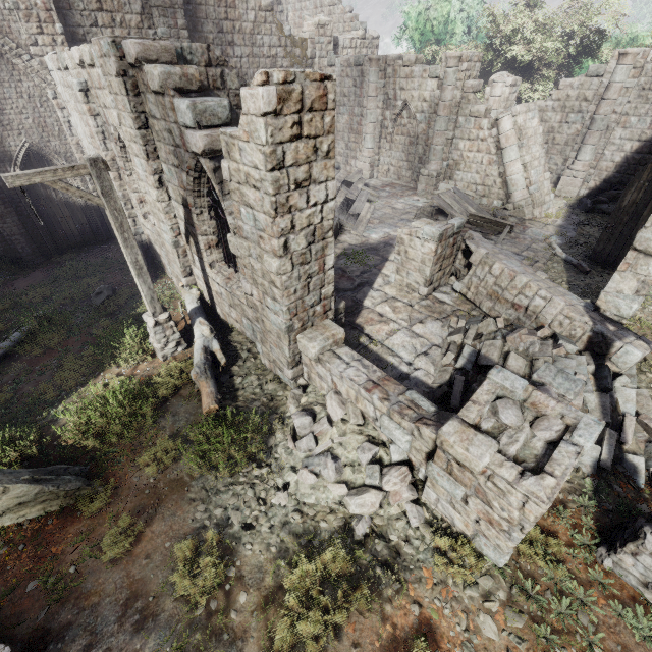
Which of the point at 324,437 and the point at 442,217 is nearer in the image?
the point at 324,437

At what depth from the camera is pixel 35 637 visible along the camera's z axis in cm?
425

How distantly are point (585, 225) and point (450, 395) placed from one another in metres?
12.7

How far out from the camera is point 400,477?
5.21 meters

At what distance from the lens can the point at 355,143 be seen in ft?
68.6

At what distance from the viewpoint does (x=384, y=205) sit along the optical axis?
16.7 m

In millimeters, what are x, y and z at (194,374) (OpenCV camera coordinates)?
(-2904, 1065, 7176)

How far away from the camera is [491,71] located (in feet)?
73.2

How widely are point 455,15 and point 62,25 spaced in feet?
94.6

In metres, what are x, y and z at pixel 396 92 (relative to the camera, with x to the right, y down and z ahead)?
(3.80, -12.55, 17.50)

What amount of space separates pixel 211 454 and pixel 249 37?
21192mm

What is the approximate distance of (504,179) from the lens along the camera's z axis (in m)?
15.4

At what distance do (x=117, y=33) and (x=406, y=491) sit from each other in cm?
2026

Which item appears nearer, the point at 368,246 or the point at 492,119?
the point at 368,246

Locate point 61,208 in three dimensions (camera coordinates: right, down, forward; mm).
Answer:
(-12417, -5527, 15312)

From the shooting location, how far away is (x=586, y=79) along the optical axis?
51.1 ft

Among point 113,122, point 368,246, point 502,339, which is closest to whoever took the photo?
point 502,339

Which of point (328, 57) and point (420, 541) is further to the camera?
point (328, 57)

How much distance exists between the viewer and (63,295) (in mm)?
11859

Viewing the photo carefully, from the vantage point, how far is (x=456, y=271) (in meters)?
10.5

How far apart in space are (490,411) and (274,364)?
15.4 ft

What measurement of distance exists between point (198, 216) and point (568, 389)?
9.01 meters

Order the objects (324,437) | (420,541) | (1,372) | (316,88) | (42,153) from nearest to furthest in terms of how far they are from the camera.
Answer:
1. (316,88)
2. (420,541)
3. (324,437)
4. (1,372)
5. (42,153)
